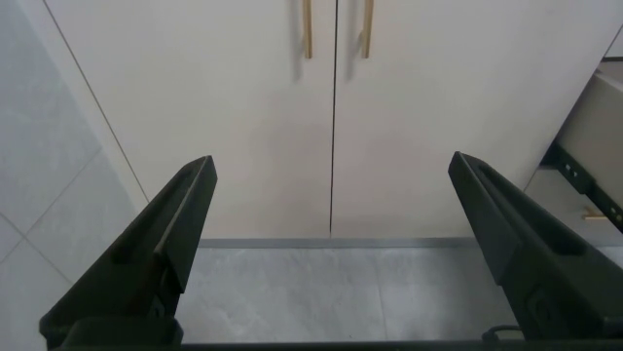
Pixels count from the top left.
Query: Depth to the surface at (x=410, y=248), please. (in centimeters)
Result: approximately 85.8 cm
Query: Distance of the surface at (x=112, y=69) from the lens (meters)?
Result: approximately 0.473 m
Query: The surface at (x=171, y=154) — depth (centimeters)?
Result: approximately 58.4 cm
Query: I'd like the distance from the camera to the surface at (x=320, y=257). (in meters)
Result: approximately 0.850 m
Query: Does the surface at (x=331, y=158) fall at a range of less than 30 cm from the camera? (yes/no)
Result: no
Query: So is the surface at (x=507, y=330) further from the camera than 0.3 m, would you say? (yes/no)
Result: yes
